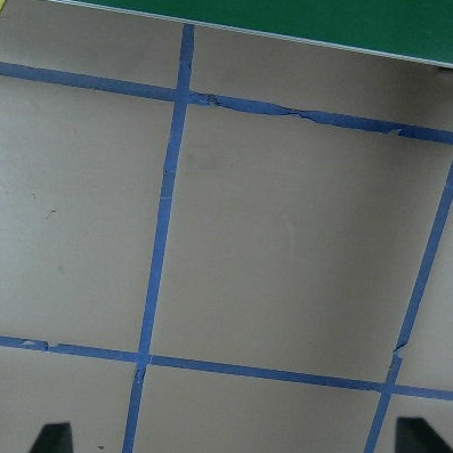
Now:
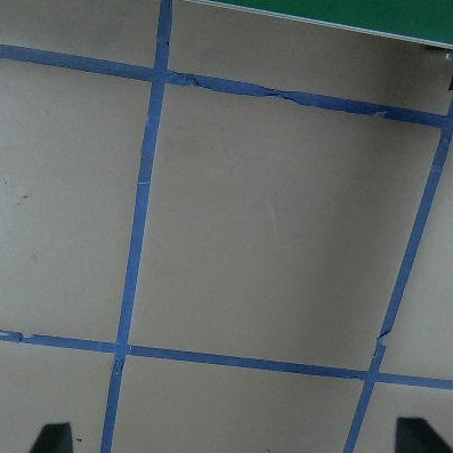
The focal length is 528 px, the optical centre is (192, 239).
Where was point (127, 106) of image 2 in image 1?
[150, 125]
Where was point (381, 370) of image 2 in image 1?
[398, 382]
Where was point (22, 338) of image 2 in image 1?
[47, 347]
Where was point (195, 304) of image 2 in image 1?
[215, 315]
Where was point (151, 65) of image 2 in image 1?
[173, 86]
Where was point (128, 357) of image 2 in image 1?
[149, 367]
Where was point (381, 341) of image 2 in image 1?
[397, 354]
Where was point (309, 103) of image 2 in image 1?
[326, 121]
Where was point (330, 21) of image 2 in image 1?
[345, 45]
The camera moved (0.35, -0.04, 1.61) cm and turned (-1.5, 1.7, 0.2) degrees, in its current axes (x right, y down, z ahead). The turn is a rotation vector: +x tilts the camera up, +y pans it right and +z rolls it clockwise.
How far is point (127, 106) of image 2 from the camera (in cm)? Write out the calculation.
Same point in image 1: (150, 125)
Lens distortion: small
Corrected for the turn = (150, 125) rotated by (1.5, -1.7, -0.2) degrees = (133, 110)
Parallax in x = 133 − 127 = 6 px, too small to triangulate
Depth ≈ 41.4 cm
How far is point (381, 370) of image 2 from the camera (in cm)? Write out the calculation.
Same point in image 1: (398, 382)
Lens distortion: small
Corrected for the turn = (398, 382) rotated by (1.5, -1.7, -0.2) degrees = (379, 365)
Parallax in y = 365 − 370 = -5 px, too small to triangulate
Depth ≈ 50.4 cm
